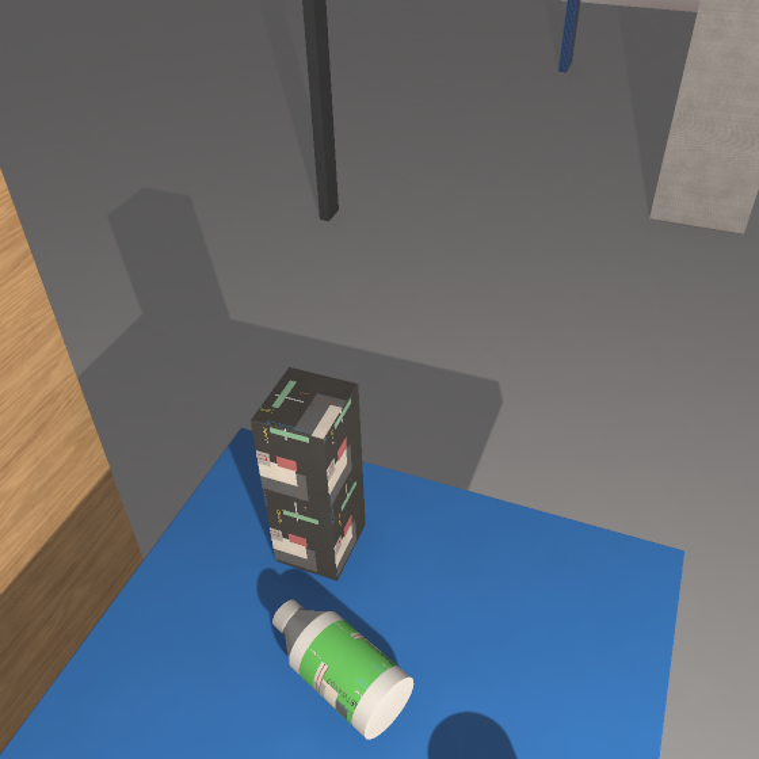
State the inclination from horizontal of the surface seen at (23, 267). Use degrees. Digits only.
90
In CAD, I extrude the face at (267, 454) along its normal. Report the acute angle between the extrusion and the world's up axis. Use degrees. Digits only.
90
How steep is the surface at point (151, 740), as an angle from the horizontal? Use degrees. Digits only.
0
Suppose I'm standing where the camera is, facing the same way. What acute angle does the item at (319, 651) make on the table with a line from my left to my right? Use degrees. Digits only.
43
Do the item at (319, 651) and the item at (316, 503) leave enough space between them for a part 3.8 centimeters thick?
yes
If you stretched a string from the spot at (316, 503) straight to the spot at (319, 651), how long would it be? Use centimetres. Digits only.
13.2
